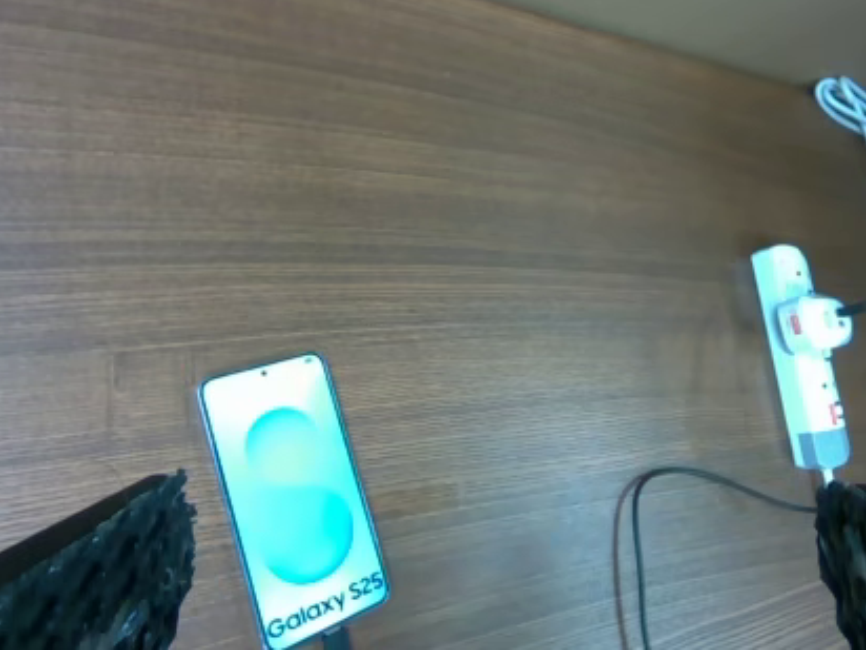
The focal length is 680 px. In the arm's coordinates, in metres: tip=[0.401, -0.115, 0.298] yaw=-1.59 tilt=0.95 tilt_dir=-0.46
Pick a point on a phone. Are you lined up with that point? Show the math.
Phone: at (310, 547)
Where the gripper would land, going straight down: (196, 526)
Error right in the image ≈ 0.057 m
Error up in the image ≈ -0.009 m
Image right, in the arm's axes = (cos(yaw), sin(yaw)) = (cos(-1.59), sin(-1.59)) = (-0.019, -1.000)
Image up, in the arm's axes = (-sin(yaw), cos(yaw)) = (1.000, -0.019)
Move = error right · image right + error up · image up = 0.057 · (-0.019, -1.000) + (-0.009) · (1.000, -0.019) = (-0.010, -0.057) m
Target = tip + move = (0.401, -0.115) + (-0.010, -0.057) = (0.391, -0.172) m
Length of the move = √((-0.010)² + (-0.057)²) = 0.058 m
Lined up (within 0.02 m)? 0.058 ≥ 0.02, so no
